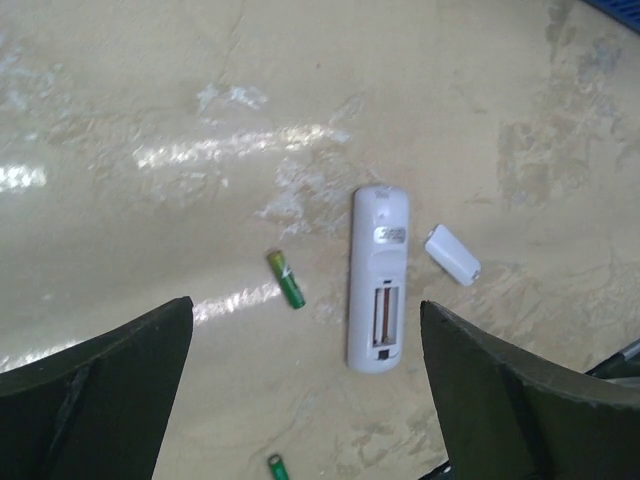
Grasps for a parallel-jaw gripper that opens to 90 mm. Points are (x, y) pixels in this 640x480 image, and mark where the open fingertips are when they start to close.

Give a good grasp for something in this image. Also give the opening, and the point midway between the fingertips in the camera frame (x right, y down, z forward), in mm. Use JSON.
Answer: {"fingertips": [[334, 286], [408, 277]], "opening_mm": 67, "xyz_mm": [36, 30, 303]}

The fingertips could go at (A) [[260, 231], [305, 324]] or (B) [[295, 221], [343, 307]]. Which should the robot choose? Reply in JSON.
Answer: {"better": "A", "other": "misses"}

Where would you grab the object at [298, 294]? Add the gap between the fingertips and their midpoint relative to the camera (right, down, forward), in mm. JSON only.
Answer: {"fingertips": [[260, 231], [309, 322]], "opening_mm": 76, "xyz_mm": [-28, 25, 275]}

